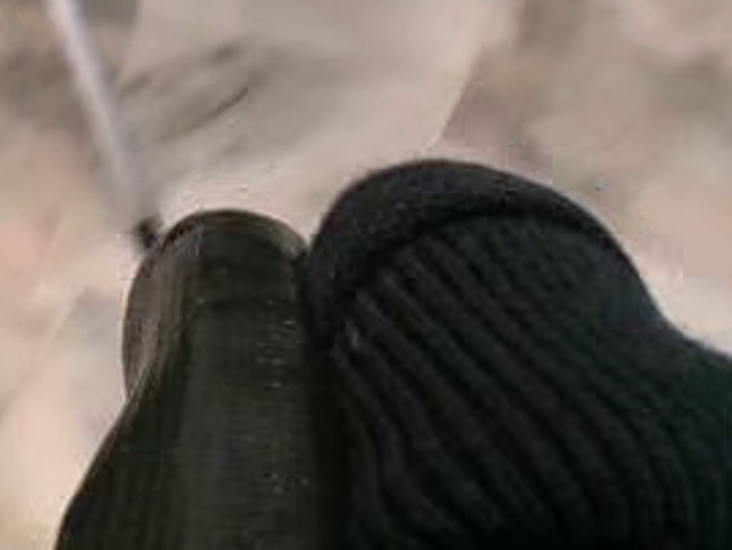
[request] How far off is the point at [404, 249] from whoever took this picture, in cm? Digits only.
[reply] 7.0
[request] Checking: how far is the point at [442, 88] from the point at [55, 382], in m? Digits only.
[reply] 0.443
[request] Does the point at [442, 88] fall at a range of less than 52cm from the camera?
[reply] no
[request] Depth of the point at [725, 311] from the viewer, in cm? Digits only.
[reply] 89.0
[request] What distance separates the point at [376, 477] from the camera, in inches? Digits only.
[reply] 2.5
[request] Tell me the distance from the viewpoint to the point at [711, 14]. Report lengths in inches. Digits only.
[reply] 41.5
